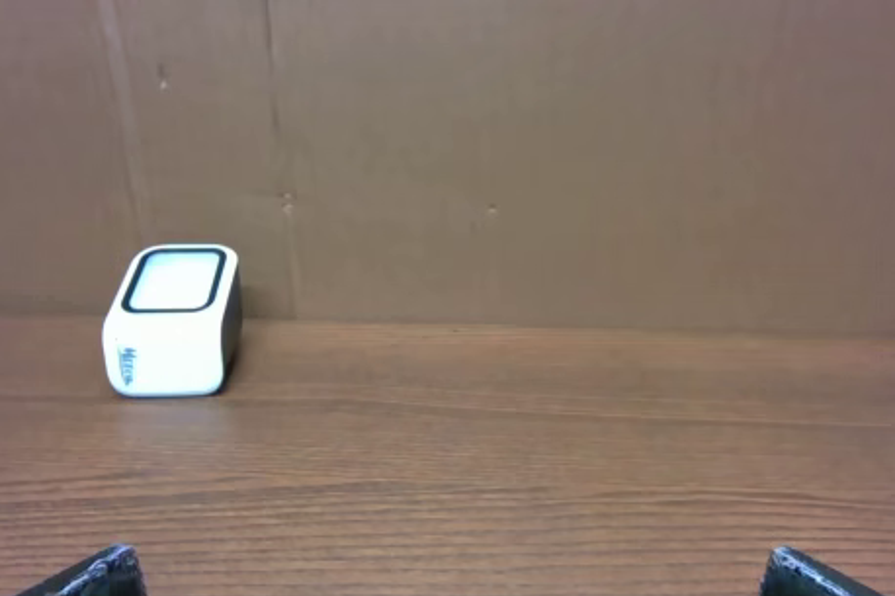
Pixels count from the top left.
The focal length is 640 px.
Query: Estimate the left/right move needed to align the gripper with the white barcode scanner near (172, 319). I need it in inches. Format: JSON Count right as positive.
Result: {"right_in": -8.4}
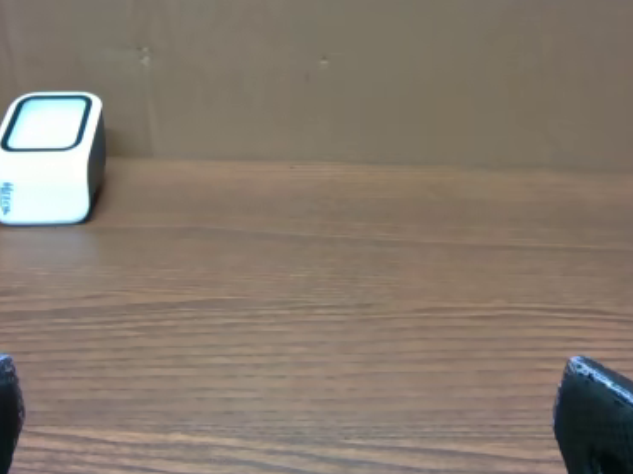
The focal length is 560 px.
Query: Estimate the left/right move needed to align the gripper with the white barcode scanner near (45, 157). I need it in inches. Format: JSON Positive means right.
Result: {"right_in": -8.4}
